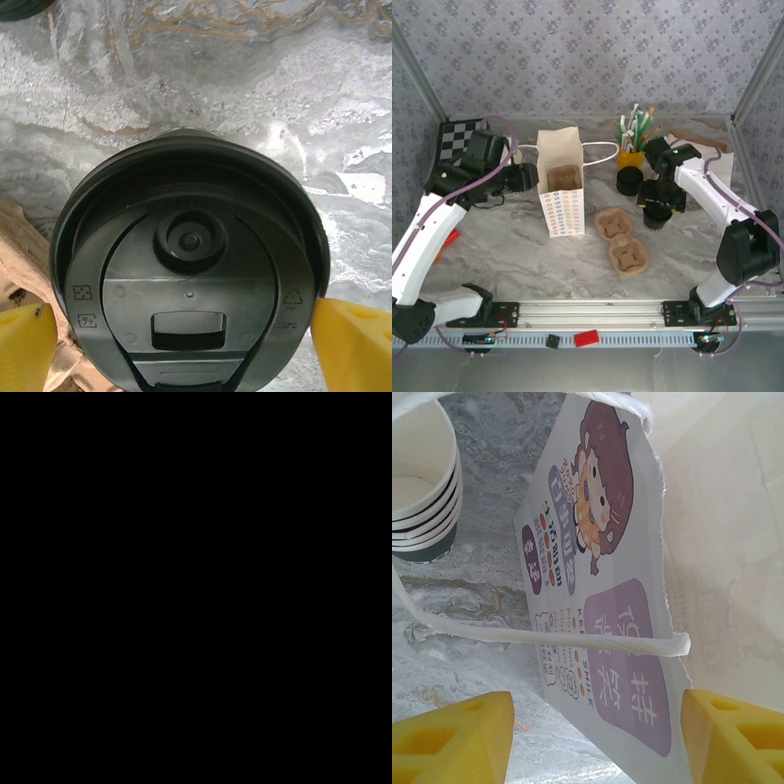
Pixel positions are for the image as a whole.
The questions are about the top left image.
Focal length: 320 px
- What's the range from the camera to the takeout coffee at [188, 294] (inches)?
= 3.4
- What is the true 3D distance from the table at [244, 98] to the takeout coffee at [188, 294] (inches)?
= 5.3
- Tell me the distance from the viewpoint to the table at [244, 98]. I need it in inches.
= 7.4
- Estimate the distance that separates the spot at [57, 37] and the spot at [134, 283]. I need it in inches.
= 6.0
